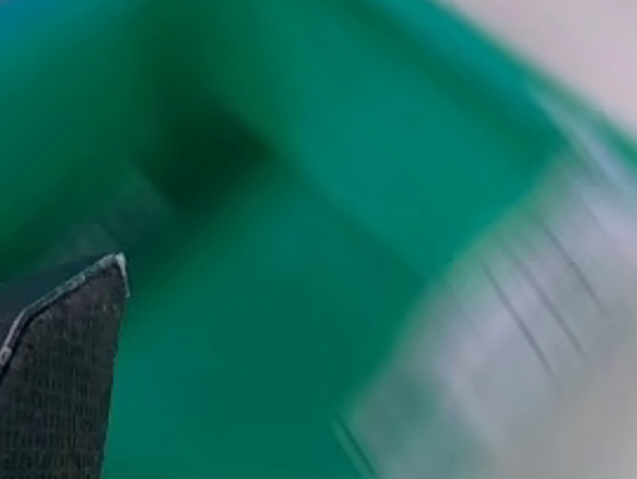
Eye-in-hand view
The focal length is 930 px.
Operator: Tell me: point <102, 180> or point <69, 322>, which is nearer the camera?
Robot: point <69, 322>
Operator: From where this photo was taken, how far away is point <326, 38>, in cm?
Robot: 21
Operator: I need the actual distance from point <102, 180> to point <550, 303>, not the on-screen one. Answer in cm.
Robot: 11
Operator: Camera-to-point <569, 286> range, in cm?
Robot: 18
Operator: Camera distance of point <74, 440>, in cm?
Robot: 8
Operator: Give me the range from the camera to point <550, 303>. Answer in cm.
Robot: 18
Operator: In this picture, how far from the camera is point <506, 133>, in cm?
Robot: 19
